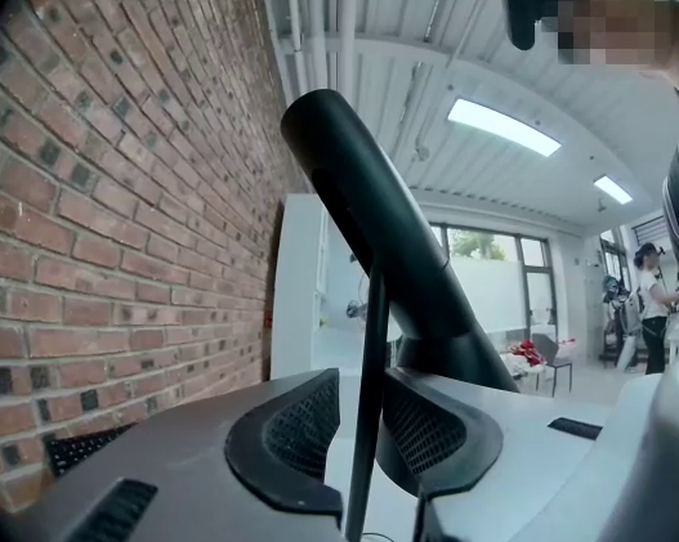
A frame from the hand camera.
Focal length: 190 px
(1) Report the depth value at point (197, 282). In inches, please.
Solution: 22.4 inches
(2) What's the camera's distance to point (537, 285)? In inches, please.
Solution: 94.8 inches
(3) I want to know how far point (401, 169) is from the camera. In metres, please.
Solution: 2.188 metres
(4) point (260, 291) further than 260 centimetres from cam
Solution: no
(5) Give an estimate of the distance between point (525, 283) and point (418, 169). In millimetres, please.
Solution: 2610 millimetres
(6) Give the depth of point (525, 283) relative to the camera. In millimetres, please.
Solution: 2438 millimetres
